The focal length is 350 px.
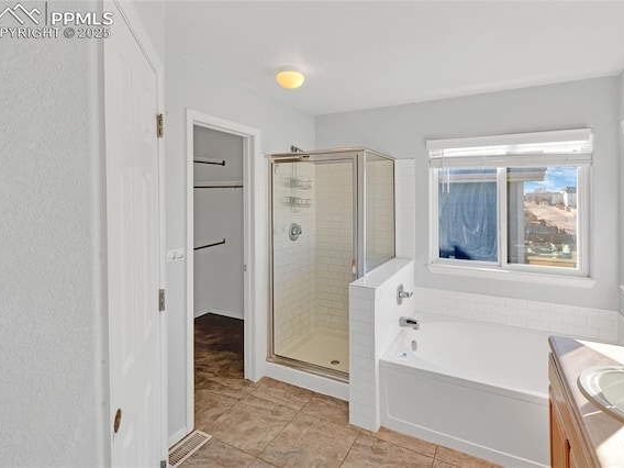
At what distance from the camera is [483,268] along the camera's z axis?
311 cm

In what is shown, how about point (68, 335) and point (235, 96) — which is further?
point (235, 96)

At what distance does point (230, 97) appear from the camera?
274cm

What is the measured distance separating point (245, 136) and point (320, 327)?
204 cm

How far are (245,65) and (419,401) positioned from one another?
2570 millimetres

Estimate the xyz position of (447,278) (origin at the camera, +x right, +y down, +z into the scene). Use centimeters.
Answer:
(128, 42, 325)

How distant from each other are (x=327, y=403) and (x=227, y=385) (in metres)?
0.87

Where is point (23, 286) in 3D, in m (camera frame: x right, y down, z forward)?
(-0.58, 0.10, 0.73)

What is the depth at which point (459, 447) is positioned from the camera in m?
2.15

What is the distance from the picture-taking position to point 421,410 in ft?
7.49

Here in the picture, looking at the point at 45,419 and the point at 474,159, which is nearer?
the point at 45,419

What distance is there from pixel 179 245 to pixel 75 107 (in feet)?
5.09

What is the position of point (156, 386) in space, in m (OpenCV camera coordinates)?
(-0.72, 0.71, 1.68)

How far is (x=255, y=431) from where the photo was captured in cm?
238

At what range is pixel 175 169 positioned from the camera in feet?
7.51

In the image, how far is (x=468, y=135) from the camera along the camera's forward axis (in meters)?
3.07

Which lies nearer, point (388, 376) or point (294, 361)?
point (388, 376)

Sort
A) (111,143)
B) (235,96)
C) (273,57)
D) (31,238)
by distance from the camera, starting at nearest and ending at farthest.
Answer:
(31,238) < (111,143) < (273,57) < (235,96)

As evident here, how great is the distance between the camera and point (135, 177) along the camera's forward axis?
132cm

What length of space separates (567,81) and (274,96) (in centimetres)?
238

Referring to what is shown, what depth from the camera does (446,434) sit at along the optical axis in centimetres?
220

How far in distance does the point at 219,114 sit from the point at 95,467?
7.51 ft

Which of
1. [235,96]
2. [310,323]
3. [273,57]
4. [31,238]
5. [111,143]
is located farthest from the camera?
[310,323]
